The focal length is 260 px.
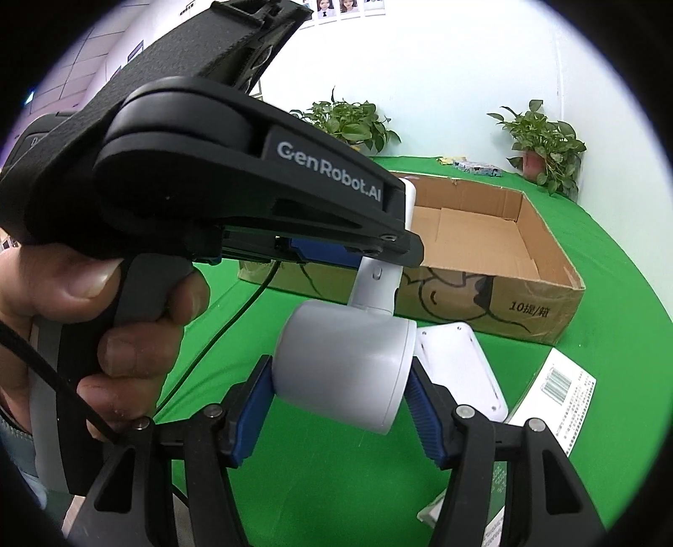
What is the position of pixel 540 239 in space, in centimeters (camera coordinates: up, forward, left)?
(7.2, 27.6, -28.1)

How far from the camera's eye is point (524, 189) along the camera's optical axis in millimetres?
655

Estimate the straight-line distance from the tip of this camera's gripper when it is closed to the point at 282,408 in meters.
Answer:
0.091

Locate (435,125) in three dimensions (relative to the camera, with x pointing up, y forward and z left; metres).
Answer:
(0.729, 0.918, -0.426)

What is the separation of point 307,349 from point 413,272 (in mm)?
138

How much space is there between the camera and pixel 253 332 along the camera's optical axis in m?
0.255

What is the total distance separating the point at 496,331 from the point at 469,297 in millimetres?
51

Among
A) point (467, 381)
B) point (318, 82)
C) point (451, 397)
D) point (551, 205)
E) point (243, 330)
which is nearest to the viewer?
point (451, 397)

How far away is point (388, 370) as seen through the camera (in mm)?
95

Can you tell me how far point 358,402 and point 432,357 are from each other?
0.358 ft

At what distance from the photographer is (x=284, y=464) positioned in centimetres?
14.7

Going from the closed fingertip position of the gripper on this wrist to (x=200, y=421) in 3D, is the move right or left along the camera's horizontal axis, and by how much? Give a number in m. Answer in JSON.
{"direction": "left", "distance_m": 0.046}

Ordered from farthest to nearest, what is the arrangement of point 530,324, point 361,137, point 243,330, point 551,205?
1. point 361,137
2. point 551,205
3. point 243,330
4. point 530,324

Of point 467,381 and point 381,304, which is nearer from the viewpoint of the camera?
point 381,304

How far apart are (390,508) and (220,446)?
0.124 m

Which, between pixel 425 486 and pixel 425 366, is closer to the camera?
pixel 425 486

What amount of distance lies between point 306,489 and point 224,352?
0.154 m

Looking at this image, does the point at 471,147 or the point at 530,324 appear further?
the point at 471,147

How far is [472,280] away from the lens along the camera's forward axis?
0.193 m

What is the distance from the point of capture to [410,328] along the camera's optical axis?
4.18 inches

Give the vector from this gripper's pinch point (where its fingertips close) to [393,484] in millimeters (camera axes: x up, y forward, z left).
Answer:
(-88, 1, -34)

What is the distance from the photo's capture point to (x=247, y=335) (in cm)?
25.2

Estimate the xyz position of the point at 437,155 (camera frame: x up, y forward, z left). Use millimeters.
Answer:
(612, 1002, -446)

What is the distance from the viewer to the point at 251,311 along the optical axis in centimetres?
28.0

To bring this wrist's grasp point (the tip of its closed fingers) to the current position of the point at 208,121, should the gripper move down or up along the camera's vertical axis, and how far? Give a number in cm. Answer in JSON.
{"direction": "up", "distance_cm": 6.2}

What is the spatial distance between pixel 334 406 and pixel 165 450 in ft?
0.226

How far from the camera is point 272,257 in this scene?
5.20 inches
